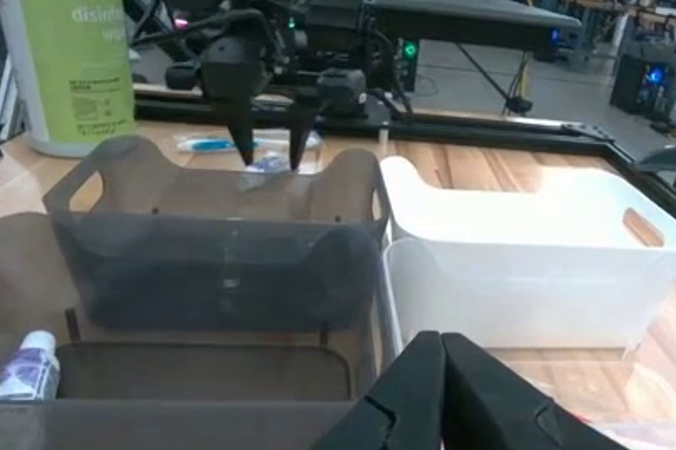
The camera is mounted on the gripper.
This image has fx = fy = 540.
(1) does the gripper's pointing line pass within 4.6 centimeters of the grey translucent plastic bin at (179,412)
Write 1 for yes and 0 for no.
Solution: 0
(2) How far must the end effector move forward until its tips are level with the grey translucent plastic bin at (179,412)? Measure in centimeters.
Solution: 5.9 centimeters
